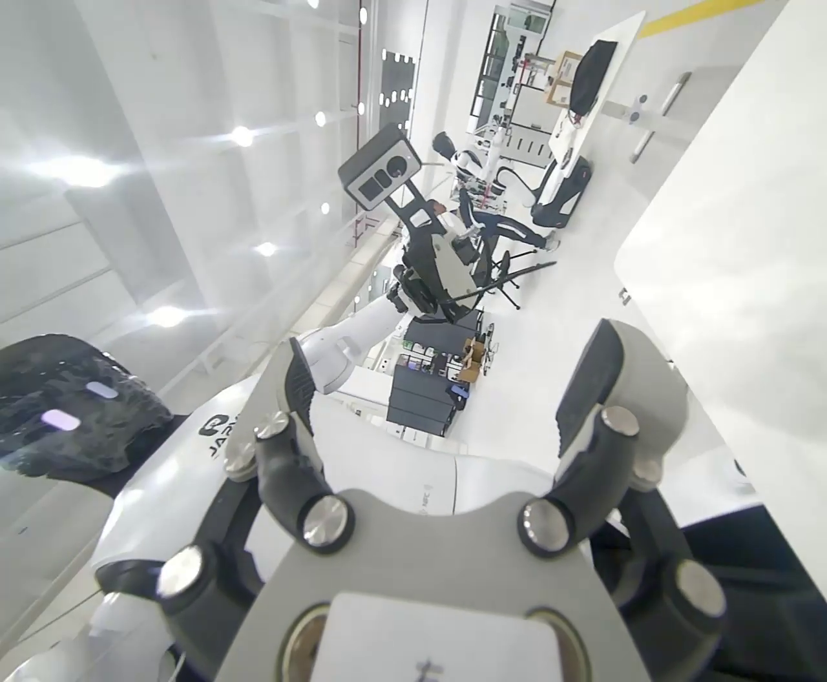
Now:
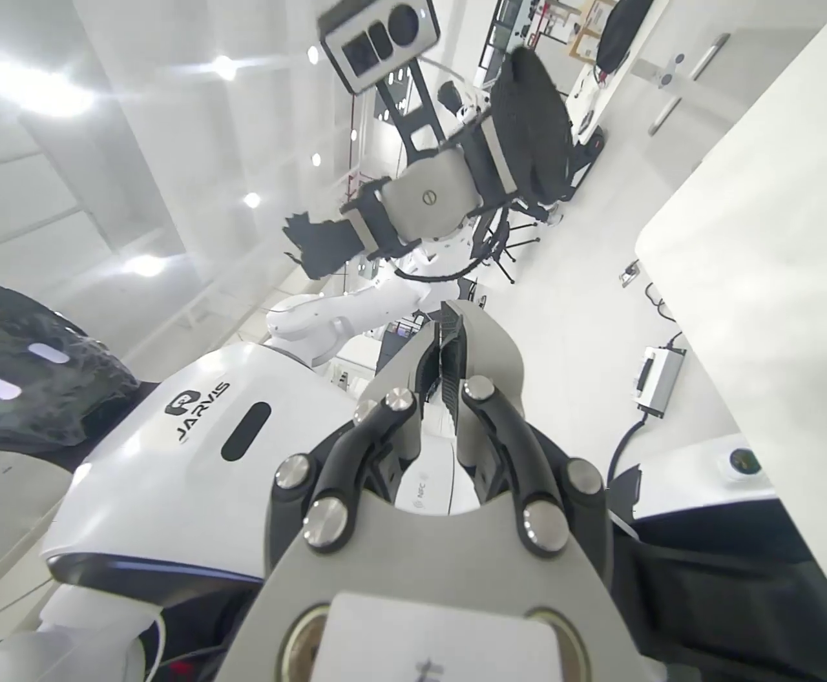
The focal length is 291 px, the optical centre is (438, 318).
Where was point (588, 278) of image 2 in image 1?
[590, 299]
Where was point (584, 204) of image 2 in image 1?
[579, 229]
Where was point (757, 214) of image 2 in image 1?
[708, 230]
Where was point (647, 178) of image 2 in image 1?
[634, 202]
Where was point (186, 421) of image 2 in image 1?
[217, 440]
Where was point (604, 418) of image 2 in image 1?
hidden
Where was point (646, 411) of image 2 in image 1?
hidden
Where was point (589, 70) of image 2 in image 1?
[566, 114]
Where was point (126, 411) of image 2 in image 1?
[162, 440]
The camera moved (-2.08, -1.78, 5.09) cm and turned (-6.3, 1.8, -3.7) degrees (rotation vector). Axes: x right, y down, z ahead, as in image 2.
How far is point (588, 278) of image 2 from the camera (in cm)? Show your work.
Match in image 1: (590, 299)
Lens distortion: small
With the camera's turn undone = (590, 299) rotated by (6.3, -1.8, 3.7) degrees = (582, 277)
Shift in x = 582 - 588 = -6 px, too small to triangulate
Estimated depth ≈ 202.7 cm
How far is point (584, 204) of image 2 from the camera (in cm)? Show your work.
Match in image 1: (579, 229)
Lens distortion: small
With the camera's turn undone = (579, 229) rotated by (6.3, -1.8, 3.7) degrees = (580, 204)
Shift in x = 580 - 584 = -4 px, too small to triangulate
Estimated depth ≈ 248.2 cm
